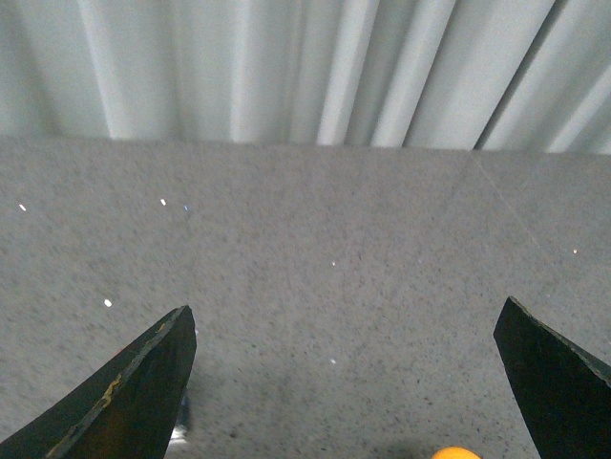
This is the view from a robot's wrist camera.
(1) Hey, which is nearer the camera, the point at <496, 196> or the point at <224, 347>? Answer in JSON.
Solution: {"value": "point at <224, 347>"}
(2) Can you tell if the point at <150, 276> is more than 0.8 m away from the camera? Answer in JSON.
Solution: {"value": false}
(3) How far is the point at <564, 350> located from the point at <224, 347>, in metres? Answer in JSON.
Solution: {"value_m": 0.255}
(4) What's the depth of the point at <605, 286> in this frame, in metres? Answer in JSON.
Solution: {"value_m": 0.415}
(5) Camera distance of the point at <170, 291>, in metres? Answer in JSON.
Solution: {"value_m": 0.326}
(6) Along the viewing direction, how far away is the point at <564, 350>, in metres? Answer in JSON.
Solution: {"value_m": 0.080}
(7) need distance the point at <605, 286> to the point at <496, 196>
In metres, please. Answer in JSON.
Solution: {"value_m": 0.160}
